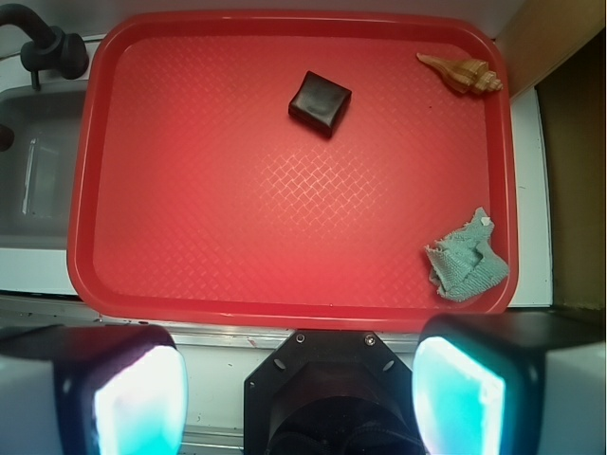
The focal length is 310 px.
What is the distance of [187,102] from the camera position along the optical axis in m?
0.31

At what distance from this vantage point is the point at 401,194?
0.984 ft

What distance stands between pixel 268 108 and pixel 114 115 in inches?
6.29

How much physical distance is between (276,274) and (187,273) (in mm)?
84

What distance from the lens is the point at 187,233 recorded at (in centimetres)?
29.9

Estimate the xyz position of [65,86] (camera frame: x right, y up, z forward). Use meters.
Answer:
(-0.244, 0.159, 0.321)

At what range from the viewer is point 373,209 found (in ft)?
0.98

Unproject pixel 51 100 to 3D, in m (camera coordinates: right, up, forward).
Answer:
(-0.260, 0.145, 0.321)

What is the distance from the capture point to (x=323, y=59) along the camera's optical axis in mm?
313

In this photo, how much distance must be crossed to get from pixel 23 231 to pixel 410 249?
0.40 m

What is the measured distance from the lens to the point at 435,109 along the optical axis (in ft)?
1.01

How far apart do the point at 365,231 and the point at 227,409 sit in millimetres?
213

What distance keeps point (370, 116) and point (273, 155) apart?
0.10 metres

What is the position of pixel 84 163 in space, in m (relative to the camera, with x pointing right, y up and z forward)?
(-0.198, 0.067, 0.294)

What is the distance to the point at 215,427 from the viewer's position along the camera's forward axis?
0.29 metres

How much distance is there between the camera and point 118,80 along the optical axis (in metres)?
0.32

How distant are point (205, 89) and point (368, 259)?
23.4 cm

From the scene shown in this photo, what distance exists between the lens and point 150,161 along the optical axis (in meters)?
0.31
